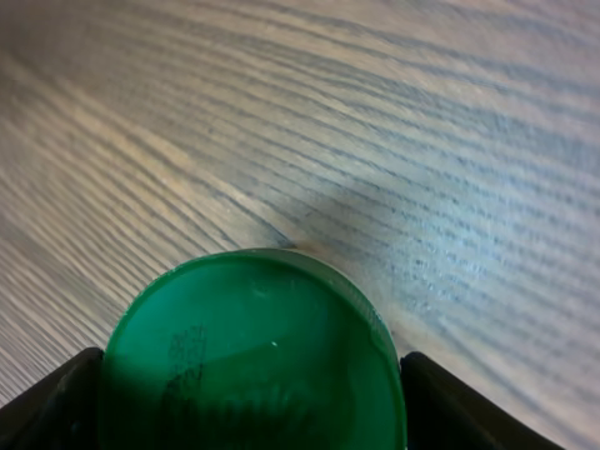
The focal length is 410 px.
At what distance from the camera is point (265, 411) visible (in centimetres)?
7.0

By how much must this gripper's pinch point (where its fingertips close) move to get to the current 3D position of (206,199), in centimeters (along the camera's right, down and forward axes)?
(-3.2, -4.6, 8.0)

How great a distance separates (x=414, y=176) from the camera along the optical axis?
0.17 m

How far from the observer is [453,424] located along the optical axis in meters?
0.07

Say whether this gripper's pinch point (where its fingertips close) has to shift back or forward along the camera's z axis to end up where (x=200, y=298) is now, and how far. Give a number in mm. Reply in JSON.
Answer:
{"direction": "back", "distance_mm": 21}

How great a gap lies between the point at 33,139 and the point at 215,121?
9.4 centimetres

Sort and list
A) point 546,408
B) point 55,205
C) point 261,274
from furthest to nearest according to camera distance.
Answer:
point 55,205 > point 546,408 > point 261,274

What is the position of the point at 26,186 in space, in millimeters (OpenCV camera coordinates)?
(-133, -19, 185)

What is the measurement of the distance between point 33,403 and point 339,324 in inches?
2.03

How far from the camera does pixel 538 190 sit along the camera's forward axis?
16.2cm

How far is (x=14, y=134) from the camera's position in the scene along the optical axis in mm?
188

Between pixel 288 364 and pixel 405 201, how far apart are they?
0.362 feet

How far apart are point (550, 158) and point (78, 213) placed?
0.20 metres

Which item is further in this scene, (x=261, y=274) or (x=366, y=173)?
(x=366, y=173)

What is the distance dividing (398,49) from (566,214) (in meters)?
0.09

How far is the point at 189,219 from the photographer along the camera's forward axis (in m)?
0.17

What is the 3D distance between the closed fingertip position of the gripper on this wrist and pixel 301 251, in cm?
7.8

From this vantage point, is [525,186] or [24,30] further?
[24,30]

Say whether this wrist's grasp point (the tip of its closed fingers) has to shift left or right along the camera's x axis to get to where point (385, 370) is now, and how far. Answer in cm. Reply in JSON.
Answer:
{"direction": "right", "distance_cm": 2.3}

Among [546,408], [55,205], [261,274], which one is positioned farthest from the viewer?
[55,205]

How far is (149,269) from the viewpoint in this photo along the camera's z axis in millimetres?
175

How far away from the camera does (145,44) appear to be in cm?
18.5

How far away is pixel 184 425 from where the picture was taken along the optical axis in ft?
0.23

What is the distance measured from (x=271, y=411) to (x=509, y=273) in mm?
124

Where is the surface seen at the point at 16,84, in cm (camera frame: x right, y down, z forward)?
(-14.3, -7.1, 19.1)

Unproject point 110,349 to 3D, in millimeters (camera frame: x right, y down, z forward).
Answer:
(-37, 24, 75)

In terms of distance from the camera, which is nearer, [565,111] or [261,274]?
[261,274]
